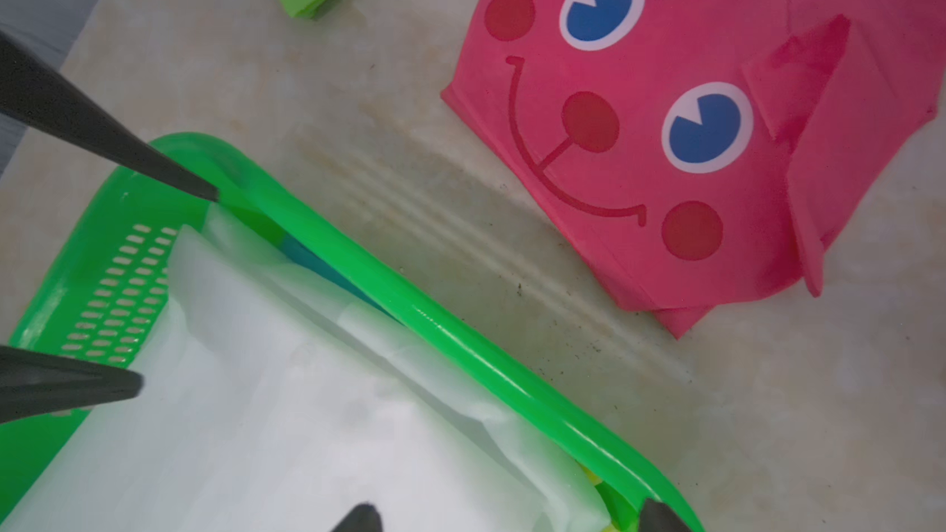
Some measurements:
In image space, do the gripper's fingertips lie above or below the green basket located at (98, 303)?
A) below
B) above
A
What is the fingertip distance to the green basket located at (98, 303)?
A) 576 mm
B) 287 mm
B
